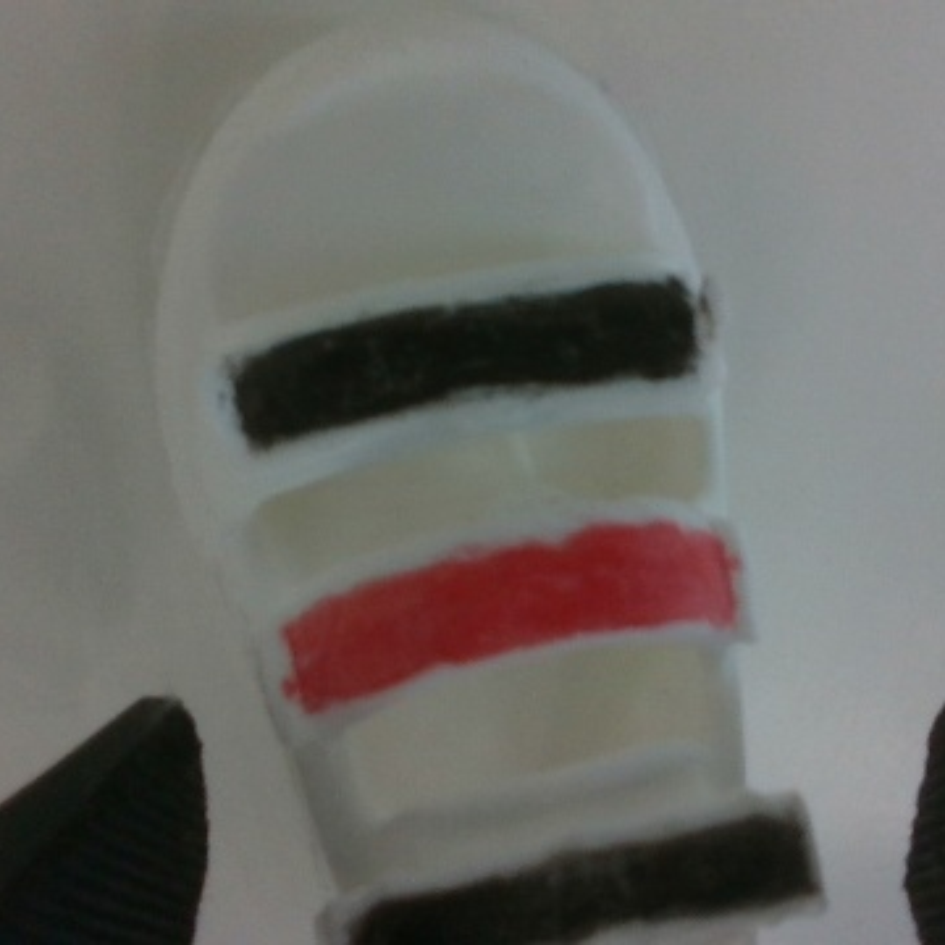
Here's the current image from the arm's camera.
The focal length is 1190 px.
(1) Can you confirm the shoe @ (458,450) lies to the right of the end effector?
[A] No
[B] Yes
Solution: A
